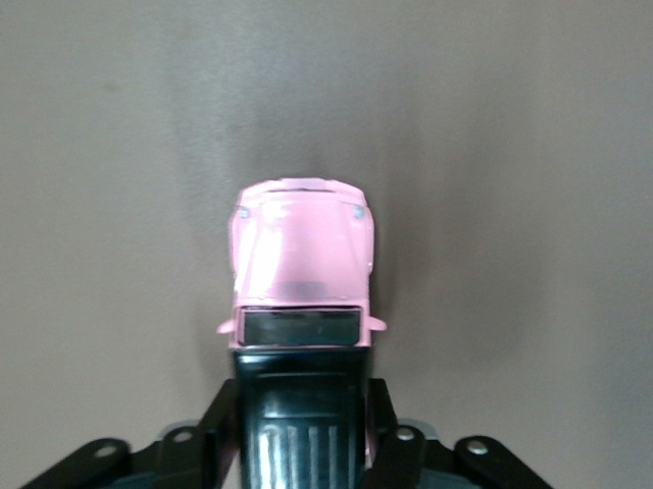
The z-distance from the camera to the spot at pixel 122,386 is 17.4 centimetres.
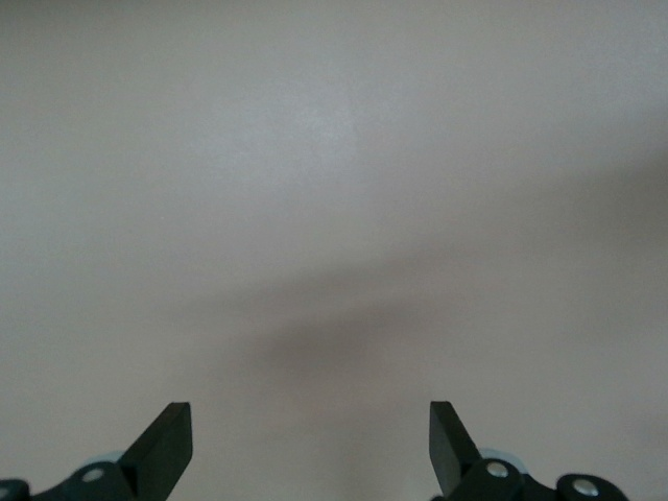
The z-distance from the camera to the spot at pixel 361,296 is 56.0 centimetres.
